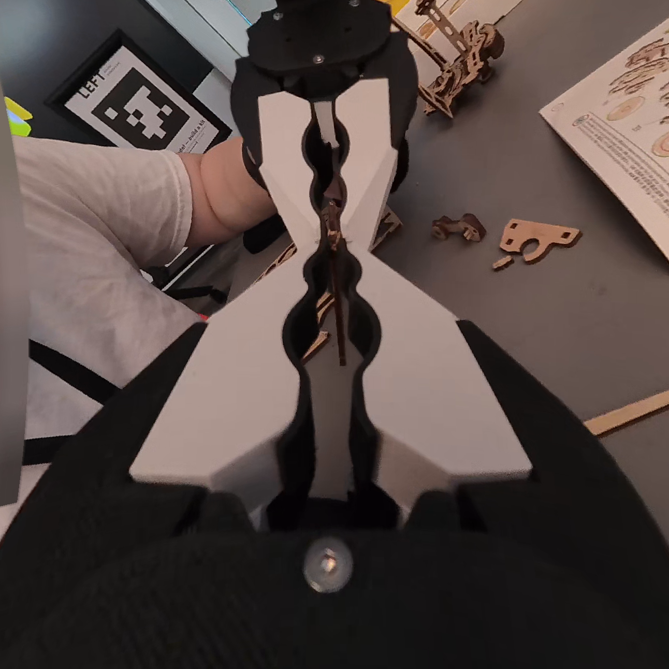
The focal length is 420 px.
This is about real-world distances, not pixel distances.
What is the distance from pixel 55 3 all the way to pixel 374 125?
1652 millimetres

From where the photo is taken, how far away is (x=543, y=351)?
16.3 centimetres

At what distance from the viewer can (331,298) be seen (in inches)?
11.68

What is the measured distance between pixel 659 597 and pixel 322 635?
1.63 inches

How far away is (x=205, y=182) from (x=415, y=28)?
334 millimetres

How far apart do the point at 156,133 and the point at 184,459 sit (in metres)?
1.020

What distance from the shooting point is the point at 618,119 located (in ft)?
0.571

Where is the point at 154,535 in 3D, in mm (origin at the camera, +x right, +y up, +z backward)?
(-25, -26, -62)

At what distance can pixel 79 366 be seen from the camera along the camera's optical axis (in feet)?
1.042

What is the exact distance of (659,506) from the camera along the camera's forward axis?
0.119m

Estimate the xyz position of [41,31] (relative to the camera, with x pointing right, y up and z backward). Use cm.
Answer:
(-96.2, 100.2, -122.5)

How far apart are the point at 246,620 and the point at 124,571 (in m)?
0.016

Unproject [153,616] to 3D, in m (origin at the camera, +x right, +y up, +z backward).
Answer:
(-0.020, -0.030, -0.051)

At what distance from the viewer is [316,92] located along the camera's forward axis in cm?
19.5

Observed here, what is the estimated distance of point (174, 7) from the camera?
2.219 m

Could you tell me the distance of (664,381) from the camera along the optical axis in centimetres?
13.0

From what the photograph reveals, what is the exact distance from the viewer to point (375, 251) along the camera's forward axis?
0.287m
